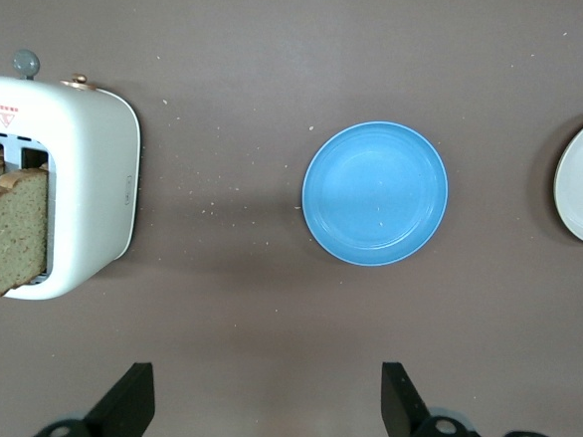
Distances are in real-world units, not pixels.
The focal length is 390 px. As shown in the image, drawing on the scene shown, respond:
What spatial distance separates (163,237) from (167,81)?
21.4 centimetres

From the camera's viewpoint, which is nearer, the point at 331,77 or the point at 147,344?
the point at 331,77

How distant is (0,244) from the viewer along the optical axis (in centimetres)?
33.9

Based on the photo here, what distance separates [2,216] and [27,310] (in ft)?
1.036

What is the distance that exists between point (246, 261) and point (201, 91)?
0.243 metres

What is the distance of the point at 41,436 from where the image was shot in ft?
0.333

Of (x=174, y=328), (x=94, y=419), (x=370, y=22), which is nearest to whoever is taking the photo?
(x=94, y=419)

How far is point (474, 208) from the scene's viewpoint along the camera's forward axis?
1.813 ft

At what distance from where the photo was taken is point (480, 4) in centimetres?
49.1

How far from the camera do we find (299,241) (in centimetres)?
56.0

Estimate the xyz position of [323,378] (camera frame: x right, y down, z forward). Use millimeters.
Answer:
(52, 257, 614)

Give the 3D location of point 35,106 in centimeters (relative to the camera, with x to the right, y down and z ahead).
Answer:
(-24.0, -10.5, 36.0)

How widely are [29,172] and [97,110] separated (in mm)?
95

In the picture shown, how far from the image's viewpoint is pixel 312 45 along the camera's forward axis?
499mm

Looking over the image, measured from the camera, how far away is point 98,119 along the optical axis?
408 mm

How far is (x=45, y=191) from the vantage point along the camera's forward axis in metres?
0.382

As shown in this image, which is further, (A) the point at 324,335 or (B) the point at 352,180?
(A) the point at 324,335

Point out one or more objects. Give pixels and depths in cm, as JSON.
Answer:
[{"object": "white toaster", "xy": [91, 181], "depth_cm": 39.5}, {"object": "blue plate", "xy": [375, 193], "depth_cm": 53.9}]
